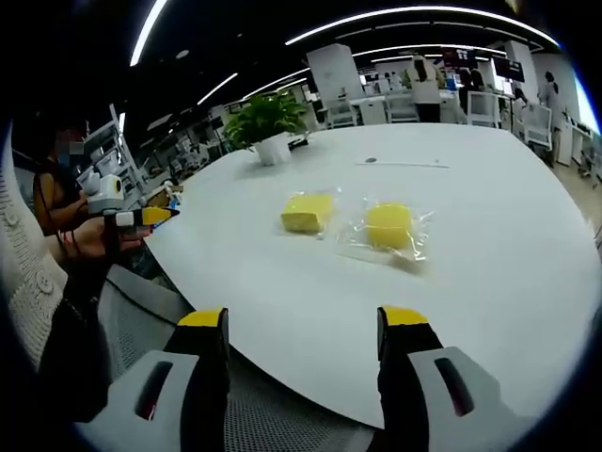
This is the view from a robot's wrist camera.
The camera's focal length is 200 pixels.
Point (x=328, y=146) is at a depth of 0.874 meters.
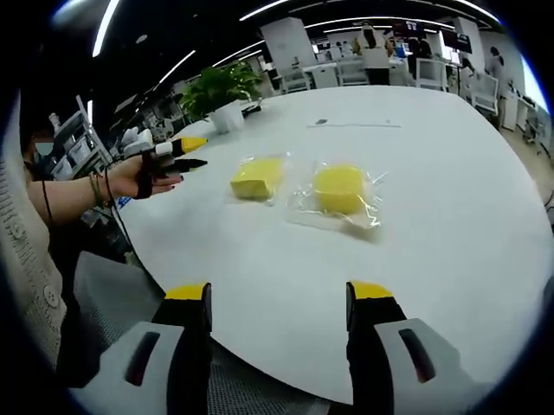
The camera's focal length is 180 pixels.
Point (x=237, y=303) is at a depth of 0.214 meters.
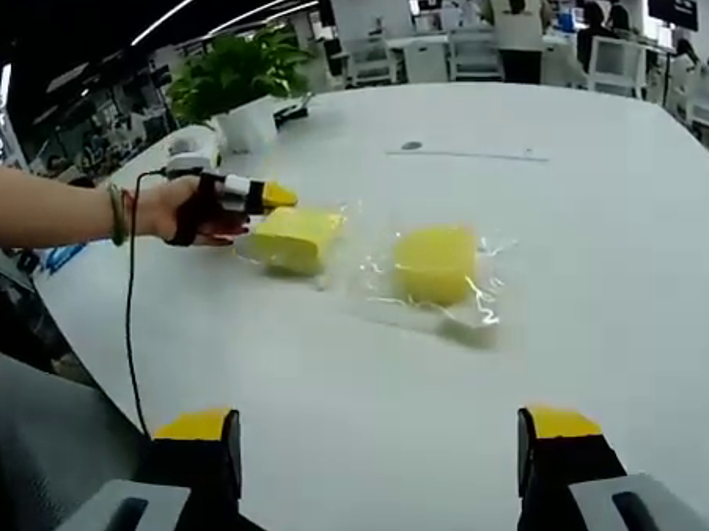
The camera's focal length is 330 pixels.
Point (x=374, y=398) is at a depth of 0.248 meters.
